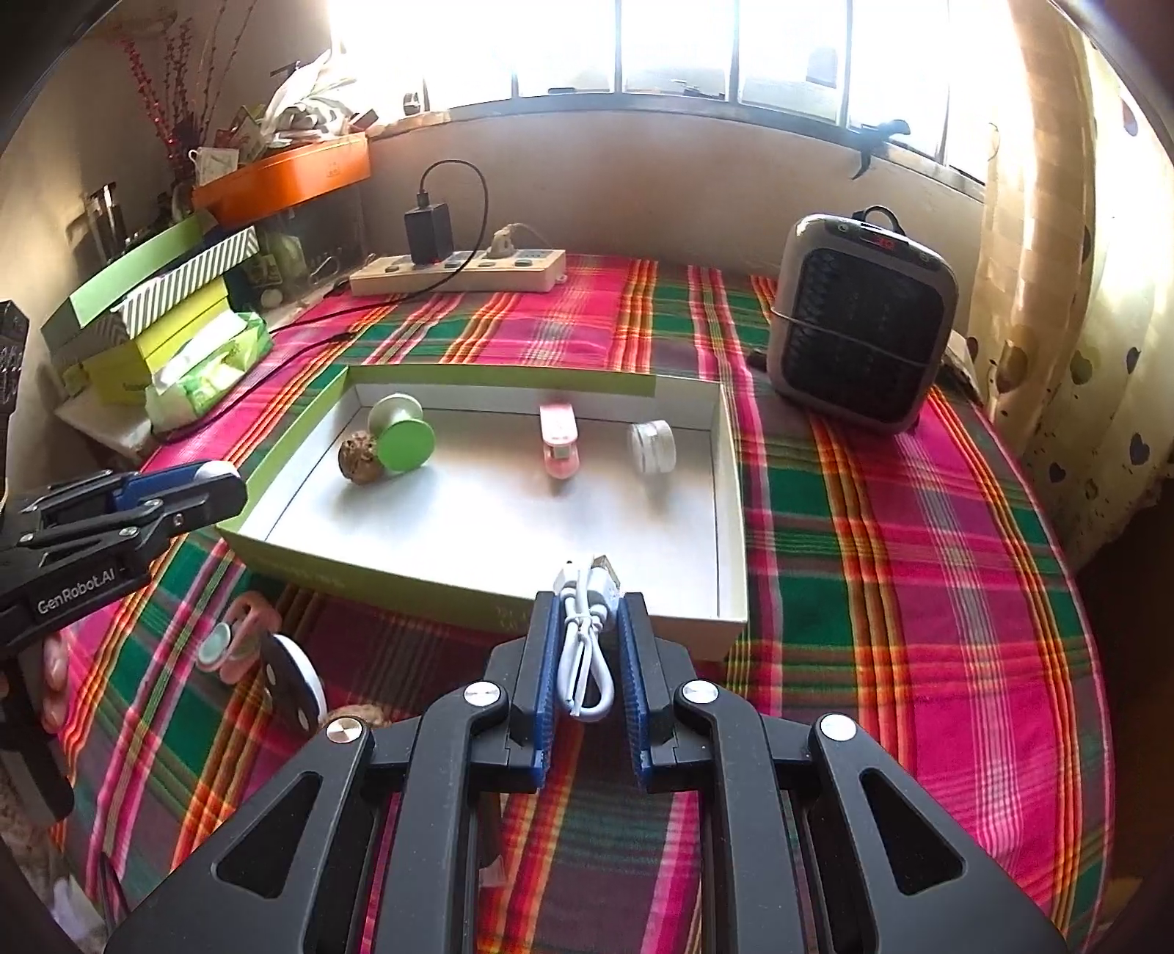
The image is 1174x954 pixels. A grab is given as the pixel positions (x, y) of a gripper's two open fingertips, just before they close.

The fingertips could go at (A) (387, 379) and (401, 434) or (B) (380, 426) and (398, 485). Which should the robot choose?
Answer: B

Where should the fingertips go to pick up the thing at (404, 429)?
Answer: [[324, 487], [440, 416]]

